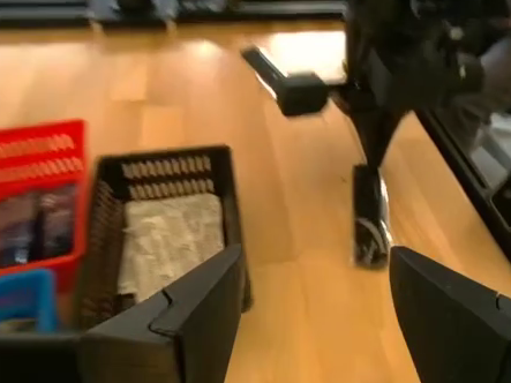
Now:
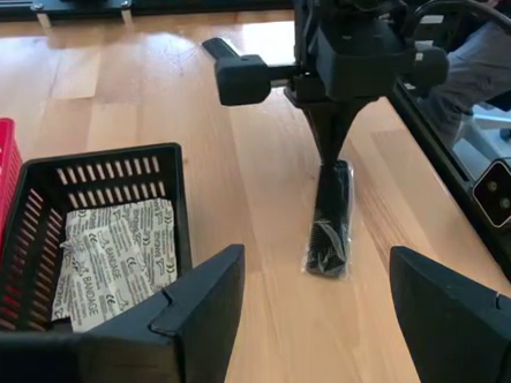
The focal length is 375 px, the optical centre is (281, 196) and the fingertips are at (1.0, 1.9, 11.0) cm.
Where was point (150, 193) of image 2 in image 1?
[200, 188]
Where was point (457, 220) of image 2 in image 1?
[474, 224]
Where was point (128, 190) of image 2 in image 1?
[181, 185]
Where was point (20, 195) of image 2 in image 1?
[93, 187]
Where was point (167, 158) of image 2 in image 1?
[218, 158]
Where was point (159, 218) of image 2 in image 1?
[208, 211]
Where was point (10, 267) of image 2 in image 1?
[92, 246]
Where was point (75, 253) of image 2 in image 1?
[136, 238]
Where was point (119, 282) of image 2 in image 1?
[175, 264]
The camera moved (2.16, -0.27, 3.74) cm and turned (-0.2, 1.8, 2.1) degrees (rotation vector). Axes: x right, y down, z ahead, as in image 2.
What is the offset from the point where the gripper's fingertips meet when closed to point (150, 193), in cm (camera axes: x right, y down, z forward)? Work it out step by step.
Same point in image 1: (200, 188)
Lens distortion: small
Without the rotation = (200, 188) rotated by (0.2, -1.8, -2.1) degrees = (187, 190)
Disparity in x = 187 − 150 = 37 px
Pixels from centre = 187 − 281 = -94 px
Depth = (focal length × move right − pixels from centre × move ahead) / disparity = (375 × 2.16 − (-94) × 3.74) / 37 = (810 − (-351.56)) / 37 = 1161.56 / 37 = 31.4 cm
Right of the camera = (x − centre x) × depth / focal length = (150 − 281) × 31.4 / 375 = -11.0 cm
Down from the camera = (y − centre y) × depth / focal length = (193 − 196) × 31.4 / 375 = -0.3 cm
Offset = (right, down, depth) − fingertips = (-11.0, -0.3, 31.4) − (1.0, 1.9, 11.0) = (-12.0, -2.2, 20.4) cm
Between the fingers? no
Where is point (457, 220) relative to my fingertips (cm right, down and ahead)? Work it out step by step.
Same point in image 1: (474, 224)
Lens distortion: small
Without the rotation = (474, 224) rotated by (0.2, -1.8, -2.1) degrees = (460, 215)
Disparity in y = 215 − 220 = -5 px, too small to triangulate
Depth ≈ 32.6 cm
Right of the camera ≈ 15.4 cm
Down from the camera ≈ 2.2 cm
Offset = (right, down, depth) − fingertips = (15.4, 2.2, 32.6) − (1.0, 1.9, 11.0) = (14.4, 0.3, 21.6) cm
Between the fingers? no
